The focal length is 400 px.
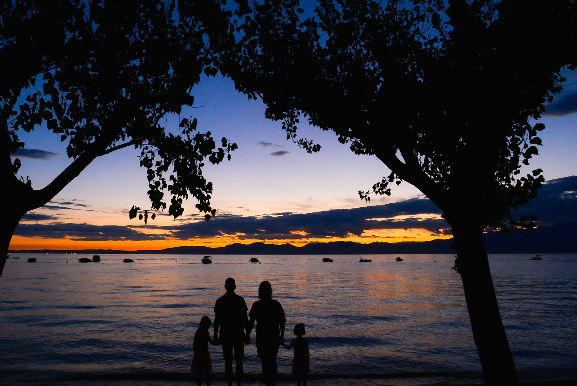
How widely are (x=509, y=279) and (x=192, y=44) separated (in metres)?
82.6

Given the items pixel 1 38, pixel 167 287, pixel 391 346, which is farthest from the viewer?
pixel 167 287

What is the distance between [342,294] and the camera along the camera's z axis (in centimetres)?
4825

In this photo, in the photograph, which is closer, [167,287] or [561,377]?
[561,377]

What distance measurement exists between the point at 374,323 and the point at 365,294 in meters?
22.4

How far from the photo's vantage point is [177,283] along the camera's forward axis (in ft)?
220

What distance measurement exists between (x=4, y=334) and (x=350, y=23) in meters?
23.6

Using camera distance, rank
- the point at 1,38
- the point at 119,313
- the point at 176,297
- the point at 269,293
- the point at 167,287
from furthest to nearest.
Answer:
the point at 167,287, the point at 176,297, the point at 119,313, the point at 269,293, the point at 1,38

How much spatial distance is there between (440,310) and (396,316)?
4.99 meters

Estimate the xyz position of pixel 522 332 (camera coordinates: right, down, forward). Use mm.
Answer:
(13137, 7999, 24807)

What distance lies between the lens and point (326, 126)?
8546 mm

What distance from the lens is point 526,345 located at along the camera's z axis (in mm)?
21277

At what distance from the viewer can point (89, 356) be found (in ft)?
53.6

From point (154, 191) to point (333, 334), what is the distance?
1740 cm

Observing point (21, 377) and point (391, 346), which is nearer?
point (21, 377)

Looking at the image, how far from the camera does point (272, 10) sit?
28.4 ft

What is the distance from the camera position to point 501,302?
4051 centimetres

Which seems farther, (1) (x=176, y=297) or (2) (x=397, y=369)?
(1) (x=176, y=297)

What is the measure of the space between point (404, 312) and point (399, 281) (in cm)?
4225

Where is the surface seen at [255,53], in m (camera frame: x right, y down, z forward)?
(-0.76, -3.00, 8.56)

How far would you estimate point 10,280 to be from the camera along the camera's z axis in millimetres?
64990

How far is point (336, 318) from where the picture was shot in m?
29.2

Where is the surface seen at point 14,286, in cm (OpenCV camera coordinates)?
(-3958, 1353, 5211)
